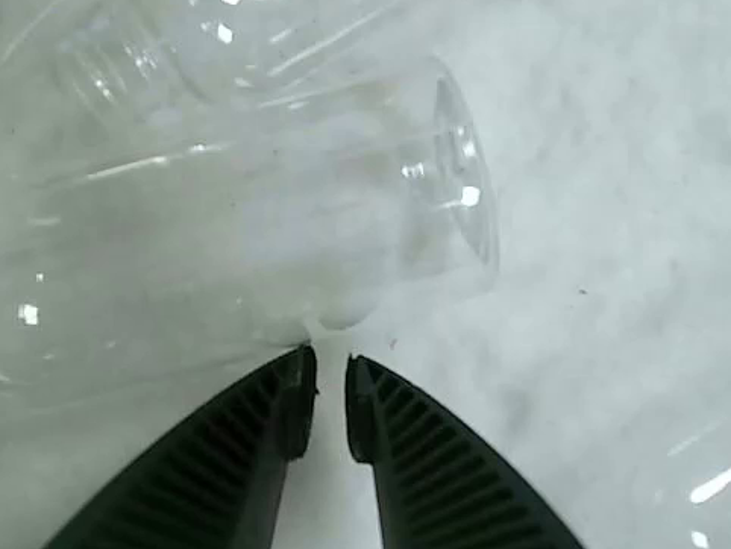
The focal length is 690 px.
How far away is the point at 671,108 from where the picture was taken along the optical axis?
0.15 meters

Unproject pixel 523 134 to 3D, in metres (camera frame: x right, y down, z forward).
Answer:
(0.034, -0.030, 0.150)

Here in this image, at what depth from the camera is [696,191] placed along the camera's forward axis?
148mm

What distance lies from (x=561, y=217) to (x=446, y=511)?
0.252 feet

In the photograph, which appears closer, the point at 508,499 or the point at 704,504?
the point at 508,499

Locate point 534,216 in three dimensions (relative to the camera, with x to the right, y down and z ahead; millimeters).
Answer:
(36, -12, 148)

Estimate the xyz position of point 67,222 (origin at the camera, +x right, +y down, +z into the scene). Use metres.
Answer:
(-0.066, -0.012, 0.150)

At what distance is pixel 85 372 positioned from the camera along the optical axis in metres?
0.15

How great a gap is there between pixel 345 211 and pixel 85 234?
2.25 inches

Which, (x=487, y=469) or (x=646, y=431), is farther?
(x=646, y=431)

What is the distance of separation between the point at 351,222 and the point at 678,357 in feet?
0.24

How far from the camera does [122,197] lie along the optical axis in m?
0.15

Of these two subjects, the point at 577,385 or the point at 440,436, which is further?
the point at 577,385

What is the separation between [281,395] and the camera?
12.0 centimetres

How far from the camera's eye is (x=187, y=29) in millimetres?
152

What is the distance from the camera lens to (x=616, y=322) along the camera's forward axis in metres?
0.15

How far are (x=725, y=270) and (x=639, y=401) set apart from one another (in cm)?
3.3

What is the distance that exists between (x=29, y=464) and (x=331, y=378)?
2.66 inches

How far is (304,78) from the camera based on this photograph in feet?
0.50

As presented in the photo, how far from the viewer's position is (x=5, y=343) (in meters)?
0.15

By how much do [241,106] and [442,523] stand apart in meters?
0.10
